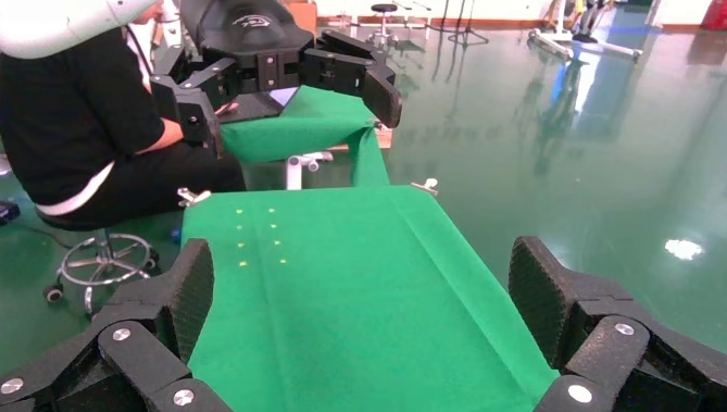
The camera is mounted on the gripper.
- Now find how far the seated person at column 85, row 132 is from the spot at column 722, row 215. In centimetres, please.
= 249.1
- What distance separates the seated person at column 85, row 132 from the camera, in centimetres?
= 111.7
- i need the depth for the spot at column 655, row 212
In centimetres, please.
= 216.2
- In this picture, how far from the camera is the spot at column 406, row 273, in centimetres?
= 89.0
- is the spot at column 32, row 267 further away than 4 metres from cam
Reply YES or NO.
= NO.
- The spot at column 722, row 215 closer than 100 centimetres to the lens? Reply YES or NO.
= NO.
